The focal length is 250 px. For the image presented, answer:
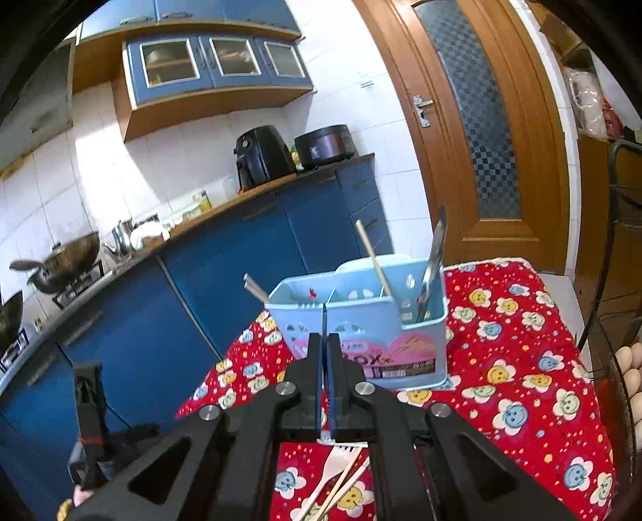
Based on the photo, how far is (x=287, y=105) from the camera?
139.9cm

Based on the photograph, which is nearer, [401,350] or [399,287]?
[401,350]

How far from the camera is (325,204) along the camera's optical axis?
1.047 m

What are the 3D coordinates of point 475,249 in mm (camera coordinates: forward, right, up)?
(1228, 894, 168)

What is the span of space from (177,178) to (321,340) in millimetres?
1231

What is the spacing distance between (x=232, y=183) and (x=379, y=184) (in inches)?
34.39

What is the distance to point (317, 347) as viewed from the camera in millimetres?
106

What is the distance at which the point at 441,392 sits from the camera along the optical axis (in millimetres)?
230

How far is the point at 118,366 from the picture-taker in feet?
1.458

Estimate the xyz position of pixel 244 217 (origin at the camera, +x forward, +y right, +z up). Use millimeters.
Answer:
(742, -247, 196)

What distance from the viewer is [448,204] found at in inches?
47.33

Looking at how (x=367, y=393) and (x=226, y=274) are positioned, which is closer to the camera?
(x=367, y=393)

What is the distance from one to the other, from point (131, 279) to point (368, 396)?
644 mm

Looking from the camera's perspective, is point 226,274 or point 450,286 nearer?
point 450,286

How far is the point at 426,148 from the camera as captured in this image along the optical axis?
3.613 ft

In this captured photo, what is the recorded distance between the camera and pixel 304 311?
247 millimetres

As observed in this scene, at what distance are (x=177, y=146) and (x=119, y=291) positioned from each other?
2.888ft
